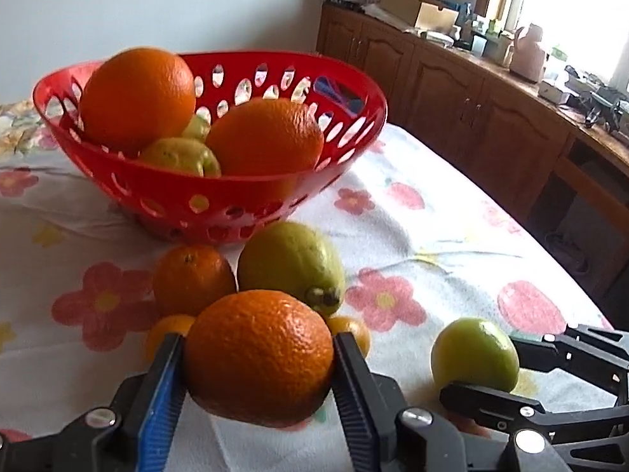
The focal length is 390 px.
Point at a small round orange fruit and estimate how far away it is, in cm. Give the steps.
Pixel: (193, 278)
Edge pixels: (153, 297), (227, 260)
Size in the image = sqrt((227 - 153)^2 + (297 - 260)^2) = 83 px
Real size ≈ 4.4 cm
Distance from the camera = focal length * real size / size in the image = 390 * 4.4 / 83 = 20.7 cm
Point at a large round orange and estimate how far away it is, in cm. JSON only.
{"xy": [257, 350], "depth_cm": 9.7}
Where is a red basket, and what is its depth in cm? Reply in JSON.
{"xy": [178, 207], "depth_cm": 20.0}
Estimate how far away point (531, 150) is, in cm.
106.3
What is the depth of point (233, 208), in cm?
20.4
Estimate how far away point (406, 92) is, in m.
1.55
